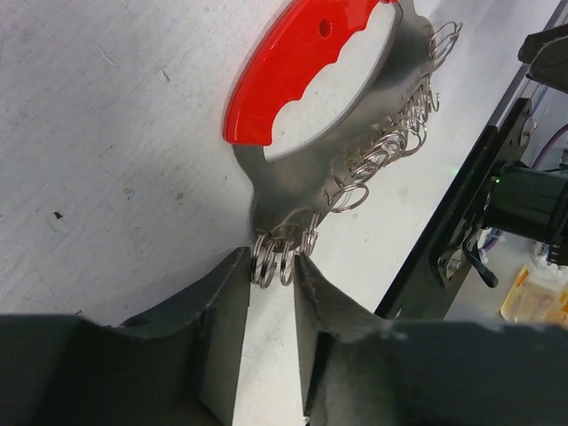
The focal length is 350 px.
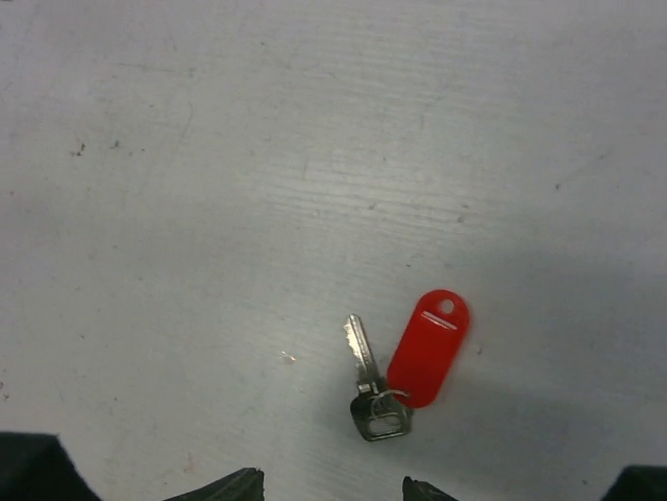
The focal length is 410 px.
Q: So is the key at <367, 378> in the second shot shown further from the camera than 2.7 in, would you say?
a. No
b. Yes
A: b.
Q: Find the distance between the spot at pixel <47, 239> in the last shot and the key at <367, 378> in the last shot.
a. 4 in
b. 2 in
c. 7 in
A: c.
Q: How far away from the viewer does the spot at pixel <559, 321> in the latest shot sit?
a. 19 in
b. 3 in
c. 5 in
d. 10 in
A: c.
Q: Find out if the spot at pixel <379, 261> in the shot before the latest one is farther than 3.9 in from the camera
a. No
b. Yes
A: b.
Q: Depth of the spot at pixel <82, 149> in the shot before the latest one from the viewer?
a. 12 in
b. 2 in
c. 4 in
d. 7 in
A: c.
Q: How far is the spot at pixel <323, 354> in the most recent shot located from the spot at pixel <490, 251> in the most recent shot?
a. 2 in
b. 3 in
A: b.
